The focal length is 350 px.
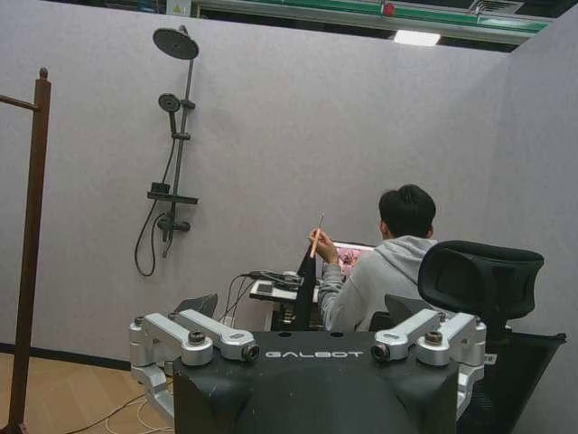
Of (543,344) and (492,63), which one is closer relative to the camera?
(543,344)

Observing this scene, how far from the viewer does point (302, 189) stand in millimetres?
2002

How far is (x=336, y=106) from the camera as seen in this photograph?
196.7 centimetres

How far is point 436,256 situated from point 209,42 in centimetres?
180.2

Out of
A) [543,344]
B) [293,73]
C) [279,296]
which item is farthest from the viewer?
[293,73]

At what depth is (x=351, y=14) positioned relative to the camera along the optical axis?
3.363 meters

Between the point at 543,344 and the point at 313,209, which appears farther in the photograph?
the point at 313,209

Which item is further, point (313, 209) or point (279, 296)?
point (313, 209)

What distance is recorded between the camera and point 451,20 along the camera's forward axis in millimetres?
3373

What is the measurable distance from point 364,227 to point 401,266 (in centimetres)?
98.0

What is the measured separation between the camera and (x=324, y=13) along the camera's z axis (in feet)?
11.106

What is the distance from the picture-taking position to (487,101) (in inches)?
75.44

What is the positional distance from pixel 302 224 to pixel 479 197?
3.252 feet

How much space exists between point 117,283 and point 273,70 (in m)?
1.522

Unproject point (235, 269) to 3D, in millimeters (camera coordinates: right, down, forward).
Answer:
(-287, 290, 2044)

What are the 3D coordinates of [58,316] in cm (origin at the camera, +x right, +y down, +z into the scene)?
(-135.9, 57.8, 210.3)

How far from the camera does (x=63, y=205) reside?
2064 millimetres

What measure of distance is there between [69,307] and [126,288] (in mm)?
373

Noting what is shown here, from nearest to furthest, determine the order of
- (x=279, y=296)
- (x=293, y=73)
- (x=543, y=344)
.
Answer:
(x=543, y=344), (x=279, y=296), (x=293, y=73)

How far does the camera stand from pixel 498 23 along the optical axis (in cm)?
337.8

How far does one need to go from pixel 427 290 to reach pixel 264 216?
134.5 centimetres

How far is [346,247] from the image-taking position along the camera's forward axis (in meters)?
1.885

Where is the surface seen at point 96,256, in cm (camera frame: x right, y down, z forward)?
(-111.2, 21.6, 207.3)
